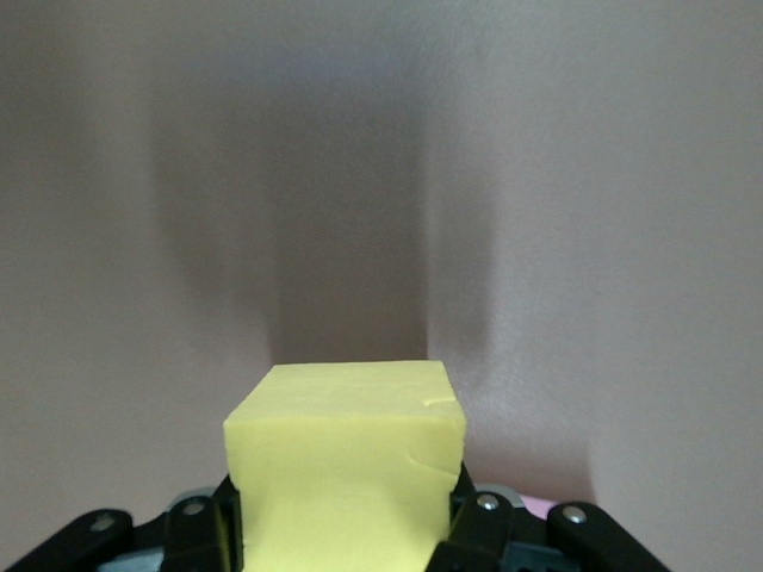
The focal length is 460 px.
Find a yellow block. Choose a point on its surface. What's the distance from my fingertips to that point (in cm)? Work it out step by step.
Where the fingertips would meet: pixel (354, 455), depth ≈ 16.4 cm
Yellow block: pixel (346, 452), depth ≈ 11.5 cm
Forward = object depth - fingertip depth = 11.5 - 16.4 = -4.9 cm
Right of the fingertips ≈ 0.1 cm
Down from the fingertips ≈ -1.9 cm
Straight-line distance = √(forward² + right² + down²) = √((-4.9)² + 0.1² + (-1.9)²) = 5.3 cm
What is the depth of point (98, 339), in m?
0.212
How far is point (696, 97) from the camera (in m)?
0.185
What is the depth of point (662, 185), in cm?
18.9
